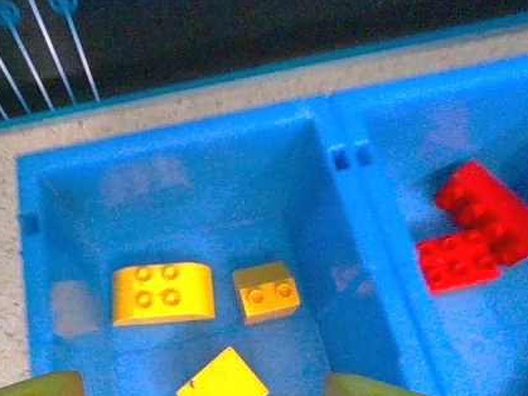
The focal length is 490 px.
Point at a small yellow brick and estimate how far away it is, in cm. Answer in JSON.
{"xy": [265, 288], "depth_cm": 28.4}
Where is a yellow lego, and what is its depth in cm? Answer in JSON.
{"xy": [223, 392], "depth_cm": 25.8}
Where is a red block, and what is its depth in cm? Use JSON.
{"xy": [480, 203], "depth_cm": 29.7}
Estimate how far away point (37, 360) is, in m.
0.193
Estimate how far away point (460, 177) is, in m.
0.302
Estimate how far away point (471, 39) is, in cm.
39.2
